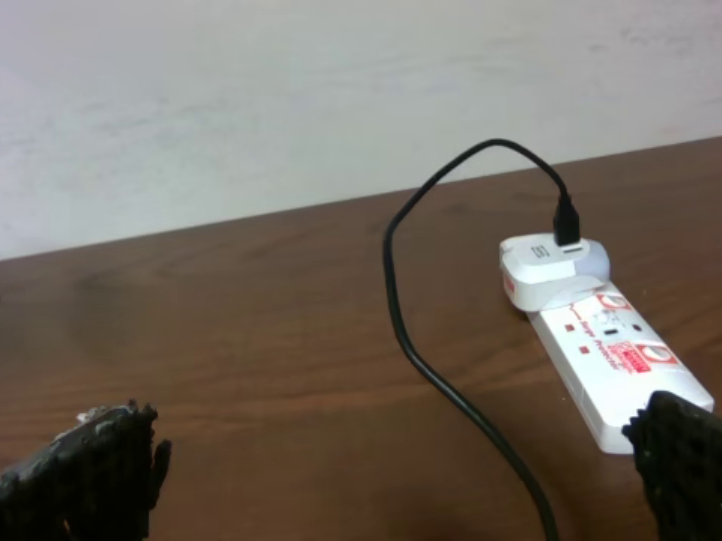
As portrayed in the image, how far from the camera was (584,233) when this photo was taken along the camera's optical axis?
452 millimetres

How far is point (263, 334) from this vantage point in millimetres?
407

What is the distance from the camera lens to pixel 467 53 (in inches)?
21.06

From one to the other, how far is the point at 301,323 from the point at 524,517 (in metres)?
0.229

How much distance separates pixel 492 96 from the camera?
560 millimetres

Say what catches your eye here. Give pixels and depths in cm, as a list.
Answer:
- socket (612,353): 28.5 cm

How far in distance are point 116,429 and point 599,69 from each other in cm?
61.5

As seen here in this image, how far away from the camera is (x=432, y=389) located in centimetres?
32.1

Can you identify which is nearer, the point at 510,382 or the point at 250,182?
the point at 510,382

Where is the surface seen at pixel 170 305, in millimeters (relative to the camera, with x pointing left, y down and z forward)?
(183, 34, 477)

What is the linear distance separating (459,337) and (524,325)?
0.048 metres

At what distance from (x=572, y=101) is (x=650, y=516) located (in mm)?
479

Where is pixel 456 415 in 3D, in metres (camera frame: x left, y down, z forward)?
(-0.059, 0.089, 0.299)

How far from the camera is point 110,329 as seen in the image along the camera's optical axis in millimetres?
462

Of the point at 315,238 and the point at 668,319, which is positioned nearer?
the point at 668,319

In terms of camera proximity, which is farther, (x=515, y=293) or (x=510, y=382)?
(x=515, y=293)

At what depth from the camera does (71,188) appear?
23.92 inches

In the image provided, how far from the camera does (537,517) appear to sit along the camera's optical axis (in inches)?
9.25
